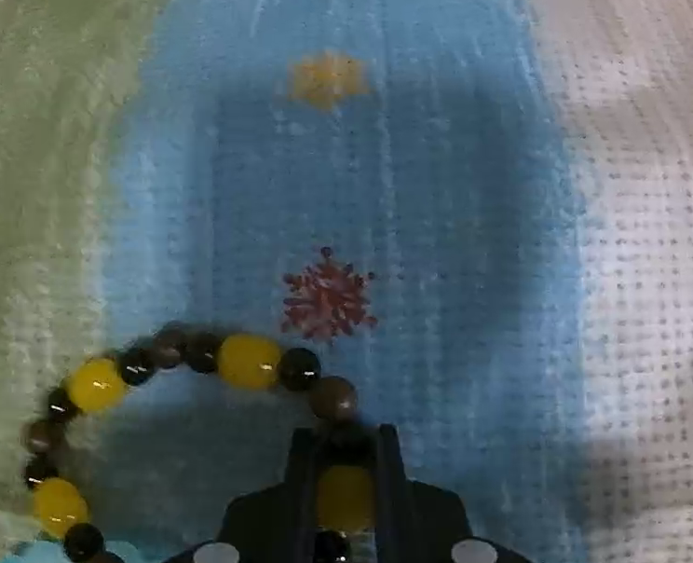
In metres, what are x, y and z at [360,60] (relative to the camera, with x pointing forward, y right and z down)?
(0.157, 0.004, -0.064)

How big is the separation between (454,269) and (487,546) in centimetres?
7.0

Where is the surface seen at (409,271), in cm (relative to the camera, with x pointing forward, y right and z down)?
(13.1, 1.4, -0.2)

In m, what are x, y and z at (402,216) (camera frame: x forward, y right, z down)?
(0.136, 0.013, -0.016)

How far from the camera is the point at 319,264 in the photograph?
13.5cm

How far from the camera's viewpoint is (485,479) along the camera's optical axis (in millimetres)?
115

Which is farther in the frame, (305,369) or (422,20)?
(422,20)

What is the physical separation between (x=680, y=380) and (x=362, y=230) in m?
0.084

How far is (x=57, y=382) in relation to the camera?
0.133 meters

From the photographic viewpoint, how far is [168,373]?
0.429 ft

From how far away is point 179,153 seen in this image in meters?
0.152

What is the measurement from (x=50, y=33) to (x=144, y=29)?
0.045 m

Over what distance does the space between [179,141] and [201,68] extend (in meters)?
0.028

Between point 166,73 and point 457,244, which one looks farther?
point 166,73

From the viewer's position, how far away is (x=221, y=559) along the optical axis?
0.070 m

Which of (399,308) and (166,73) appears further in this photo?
(166,73)

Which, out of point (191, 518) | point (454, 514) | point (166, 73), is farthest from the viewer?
point (166, 73)

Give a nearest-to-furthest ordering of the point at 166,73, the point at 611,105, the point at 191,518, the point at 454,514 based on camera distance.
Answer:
1. the point at 454,514
2. the point at 191,518
3. the point at 611,105
4. the point at 166,73

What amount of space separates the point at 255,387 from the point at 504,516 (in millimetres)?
62

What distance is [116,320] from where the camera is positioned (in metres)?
0.137

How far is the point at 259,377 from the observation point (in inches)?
4.90

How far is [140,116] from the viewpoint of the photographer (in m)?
0.159

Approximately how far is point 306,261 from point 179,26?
0.101m
